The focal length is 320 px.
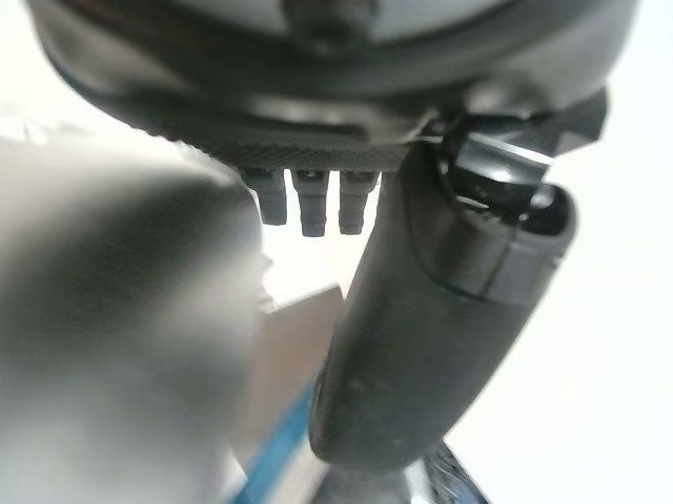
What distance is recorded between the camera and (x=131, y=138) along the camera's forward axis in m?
0.12

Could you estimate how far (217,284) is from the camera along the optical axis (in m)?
0.11

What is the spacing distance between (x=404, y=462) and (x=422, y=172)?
0.08 meters

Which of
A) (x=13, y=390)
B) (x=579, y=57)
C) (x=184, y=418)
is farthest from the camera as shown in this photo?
(x=184, y=418)

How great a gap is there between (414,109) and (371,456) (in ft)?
0.28

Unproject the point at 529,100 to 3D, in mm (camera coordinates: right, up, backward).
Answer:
(26, 24, -46)

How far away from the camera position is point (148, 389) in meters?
0.08

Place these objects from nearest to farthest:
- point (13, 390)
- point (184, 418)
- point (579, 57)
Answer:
point (579, 57), point (13, 390), point (184, 418)

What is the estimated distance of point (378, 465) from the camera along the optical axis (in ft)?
0.29

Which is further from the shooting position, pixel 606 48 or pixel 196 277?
pixel 196 277

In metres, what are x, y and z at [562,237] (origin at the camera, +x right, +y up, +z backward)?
(0.032, 0.005, -0.048)

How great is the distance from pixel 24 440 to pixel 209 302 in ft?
0.18

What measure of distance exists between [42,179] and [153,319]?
5.0cm

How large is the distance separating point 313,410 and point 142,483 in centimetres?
4.5

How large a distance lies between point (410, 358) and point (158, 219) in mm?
84

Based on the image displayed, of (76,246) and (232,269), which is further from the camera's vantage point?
(232,269)

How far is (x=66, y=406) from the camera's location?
70 mm

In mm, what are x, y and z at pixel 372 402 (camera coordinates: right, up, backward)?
(5, -31, -74)

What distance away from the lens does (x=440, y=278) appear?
52mm

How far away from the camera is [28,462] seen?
0.208ft

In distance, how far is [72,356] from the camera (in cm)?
7.5

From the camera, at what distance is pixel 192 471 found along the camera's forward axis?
3.52 inches

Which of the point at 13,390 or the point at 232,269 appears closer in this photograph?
the point at 13,390
